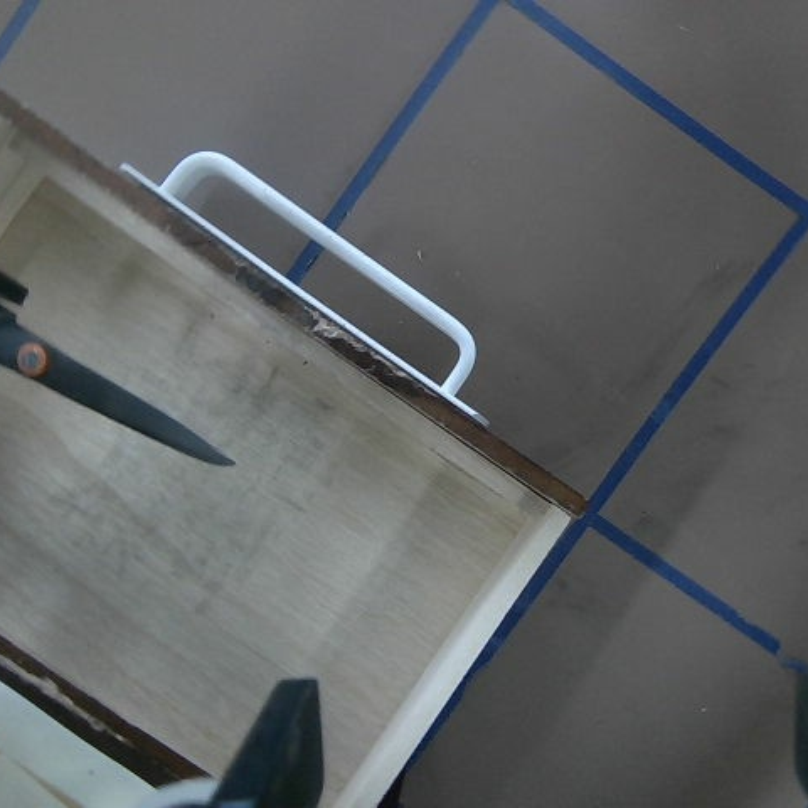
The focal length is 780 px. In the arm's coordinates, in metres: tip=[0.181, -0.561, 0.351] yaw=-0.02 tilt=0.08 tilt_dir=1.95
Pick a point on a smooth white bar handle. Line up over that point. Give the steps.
Smooth white bar handle: pixel (197, 167)
Where the gripper would land: (537, 526)
Offset right in the image ≈ -0.158 m
Offset up in the image ≈ 0.170 m
Image right, in the arm's axes = (cos(yaw), sin(yaw)) = (cos(-0.02), sin(-0.02)) = (1.000, -0.020)
Image up, in the arm's axes = (-sin(yaw), cos(yaw)) = (0.020, 1.000)
Move = offset right × image right + offset up × image up = -0.158 × (1.000, -0.020) + 0.170 × (0.020, 1.000) = (-0.155, 0.173) m
Goal = tip + move = (0.181, -0.561) + (-0.155, 0.173) = (0.026, -0.388) m
Distance to move = √((-0.155)² + 0.173²) = 0.232 m
Lined up before moving (within 0.02 m)? 0.232 ≥ 0.02, so no
